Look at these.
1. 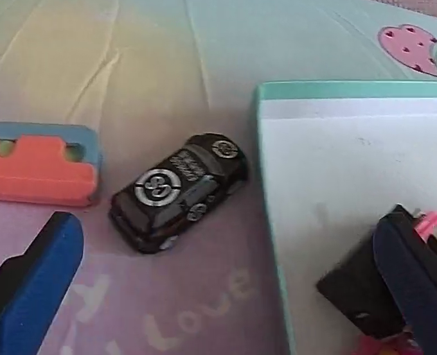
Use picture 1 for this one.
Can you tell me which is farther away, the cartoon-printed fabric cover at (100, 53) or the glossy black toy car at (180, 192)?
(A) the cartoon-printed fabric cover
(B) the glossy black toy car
A
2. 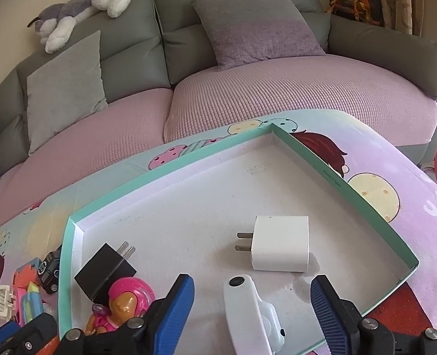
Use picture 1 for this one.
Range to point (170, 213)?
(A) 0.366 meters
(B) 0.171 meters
B
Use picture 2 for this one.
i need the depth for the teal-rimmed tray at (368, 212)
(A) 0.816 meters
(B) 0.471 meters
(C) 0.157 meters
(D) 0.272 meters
C
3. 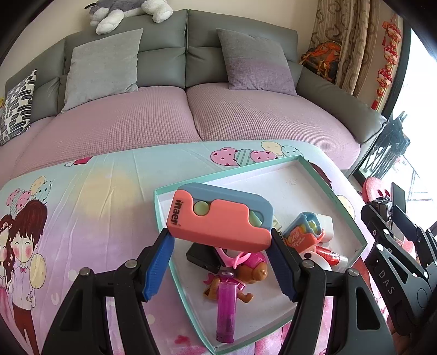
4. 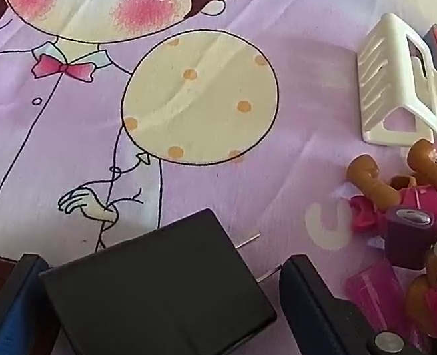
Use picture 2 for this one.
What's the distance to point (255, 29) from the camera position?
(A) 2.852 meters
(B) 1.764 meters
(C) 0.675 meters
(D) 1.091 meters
C
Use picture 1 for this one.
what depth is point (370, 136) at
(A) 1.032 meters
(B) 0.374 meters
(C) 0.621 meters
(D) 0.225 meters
D
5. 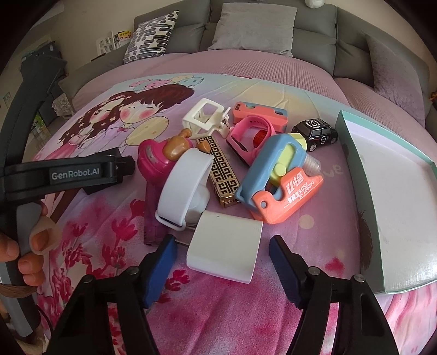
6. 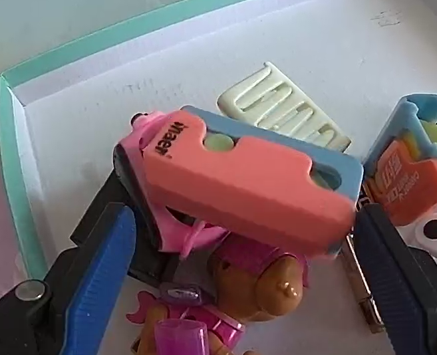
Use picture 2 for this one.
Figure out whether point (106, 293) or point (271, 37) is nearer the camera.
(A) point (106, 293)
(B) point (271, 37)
A
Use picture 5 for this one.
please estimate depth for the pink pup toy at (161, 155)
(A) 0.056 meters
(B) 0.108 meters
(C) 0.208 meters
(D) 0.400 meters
B
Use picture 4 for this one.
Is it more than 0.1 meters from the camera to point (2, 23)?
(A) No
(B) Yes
B
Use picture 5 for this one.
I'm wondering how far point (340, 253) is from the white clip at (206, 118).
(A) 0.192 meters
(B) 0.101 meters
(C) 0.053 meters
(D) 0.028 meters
A
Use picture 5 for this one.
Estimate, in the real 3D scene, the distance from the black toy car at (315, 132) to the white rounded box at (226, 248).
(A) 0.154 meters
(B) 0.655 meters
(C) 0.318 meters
A
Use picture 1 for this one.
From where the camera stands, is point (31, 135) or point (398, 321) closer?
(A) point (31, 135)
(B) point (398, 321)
B
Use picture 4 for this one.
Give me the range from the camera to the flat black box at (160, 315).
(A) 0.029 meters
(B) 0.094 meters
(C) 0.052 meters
B
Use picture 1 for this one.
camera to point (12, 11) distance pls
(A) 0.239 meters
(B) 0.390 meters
A
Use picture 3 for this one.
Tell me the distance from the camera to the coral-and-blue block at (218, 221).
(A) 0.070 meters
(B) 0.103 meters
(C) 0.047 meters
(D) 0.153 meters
B
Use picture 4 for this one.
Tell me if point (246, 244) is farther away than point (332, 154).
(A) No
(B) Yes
A
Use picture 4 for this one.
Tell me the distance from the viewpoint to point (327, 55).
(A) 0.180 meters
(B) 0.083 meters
A
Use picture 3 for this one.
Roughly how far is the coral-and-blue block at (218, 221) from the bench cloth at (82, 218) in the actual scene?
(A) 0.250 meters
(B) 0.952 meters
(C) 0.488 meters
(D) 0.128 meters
A
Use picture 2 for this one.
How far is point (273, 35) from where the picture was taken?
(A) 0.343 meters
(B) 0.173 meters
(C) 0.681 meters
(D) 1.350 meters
C
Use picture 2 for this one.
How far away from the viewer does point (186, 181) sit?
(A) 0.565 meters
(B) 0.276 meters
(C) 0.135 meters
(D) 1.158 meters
B
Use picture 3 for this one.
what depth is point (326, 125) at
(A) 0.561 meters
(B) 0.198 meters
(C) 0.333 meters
A
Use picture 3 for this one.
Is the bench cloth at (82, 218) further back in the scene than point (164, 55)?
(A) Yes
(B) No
B
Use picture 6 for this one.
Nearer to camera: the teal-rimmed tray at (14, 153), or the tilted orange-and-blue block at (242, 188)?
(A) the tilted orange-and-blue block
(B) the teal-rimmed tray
A
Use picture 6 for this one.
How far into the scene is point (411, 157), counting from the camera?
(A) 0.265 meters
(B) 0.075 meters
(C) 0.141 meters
C
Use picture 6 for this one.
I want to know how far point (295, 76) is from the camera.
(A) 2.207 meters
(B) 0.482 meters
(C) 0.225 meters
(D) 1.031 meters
C
